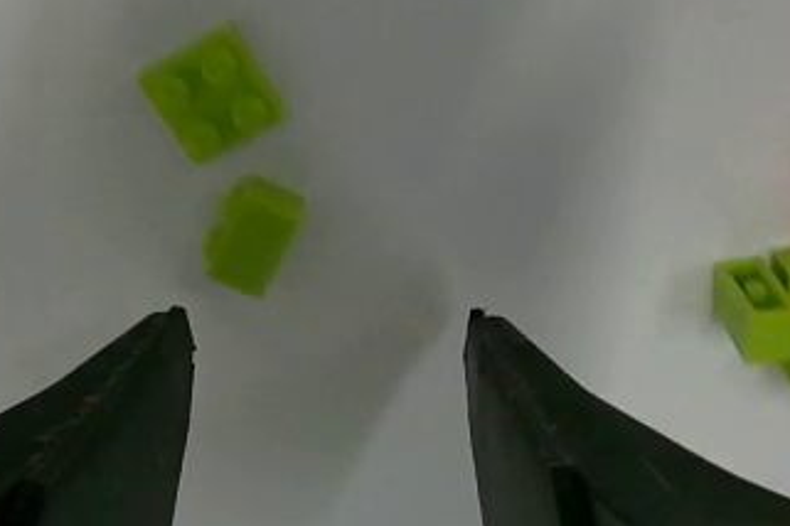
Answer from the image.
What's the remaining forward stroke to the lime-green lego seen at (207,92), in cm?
2.2 cm.

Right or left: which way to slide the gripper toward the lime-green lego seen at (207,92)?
Left.

